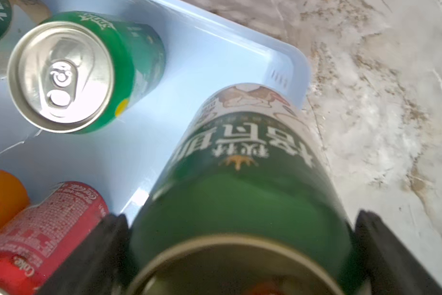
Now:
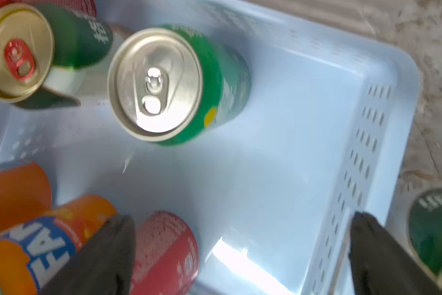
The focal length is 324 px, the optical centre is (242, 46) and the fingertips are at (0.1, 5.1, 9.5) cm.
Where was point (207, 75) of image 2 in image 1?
[119, 71]
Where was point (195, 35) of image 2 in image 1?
[107, 27]
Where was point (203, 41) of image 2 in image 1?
[115, 35]
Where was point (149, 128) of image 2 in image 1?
[55, 119]
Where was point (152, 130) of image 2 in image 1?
[59, 121]
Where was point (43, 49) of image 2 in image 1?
out of view
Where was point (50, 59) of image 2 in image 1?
out of view
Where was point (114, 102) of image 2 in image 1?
[15, 92]
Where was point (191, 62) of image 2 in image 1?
[102, 57]
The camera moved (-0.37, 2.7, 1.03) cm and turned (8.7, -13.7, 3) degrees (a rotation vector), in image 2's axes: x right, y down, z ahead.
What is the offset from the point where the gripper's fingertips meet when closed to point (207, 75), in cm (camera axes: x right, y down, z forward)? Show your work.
Same point in image 1: (119, 71)
Lens distortion: small
With the camera's turn undone = (119, 71) rotated by (-8.7, 13.7, -3) degrees = (203, 123)
Disparity in y = 123 - 75 = 48 px
Pixels from centre = 123 - 46 = 77 px
Depth = (focal length * move down - pixels from centre * move ahead) / disparity = (324 * 2.7 - 77 * 1.03) / 48 = (874.8 - 79.31) / 48 = 795.49 / 48 = 16.6 cm
Right of the camera = (x - centre x) * depth / focal length = (207 - 242) * 16.6 / 324 = -1.8 cm
Down from the camera = (y - centre y) * depth / focal length = (75 - 46) * 16.6 / 324 = 1.5 cm
From the fingertips = (right, down, depth) - fingertips = (-1.8, 1.5, 16.6) - (0.1, 5.1, 9.5) = (-1.9, -3.6, 7.1) cm
Is that point where the fingertips would close? no
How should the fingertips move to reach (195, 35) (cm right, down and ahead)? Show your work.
Same point in image 1: (107, 27)
Lens distortion: small
With the camera's turn undone = (107, 27) rotated by (-8.7, 13.7, -3) degrees = (191, 81)
Disparity in y = 81 - 35 = 46 px
Pixels from centre = 81 - 46 = 35 px
Depth = (focal length * move down - pixels from centre * move ahead) / disparity = (324 * 2.7 - 35 * 1.03) / 46 = (874.8 - 36.05) / 46 = 838.75 / 46 = 18.2 cm
Right of the camera = (x - centre x) * depth / focal length = (195 - 242) * 18.2 / 324 = -2.6 cm
Down from the camera = (y - centre y) * depth / focal length = (35 - 46) * 18.2 / 324 = -0.6 cm
From the fingertips = (right, down, depth) - fingertips = (-2.6, -0.6, 18.2) - (0.1, 5.1, 9.5) = (-2.7, -5.7, 8.7) cm
Is that point where the fingertips would close? no
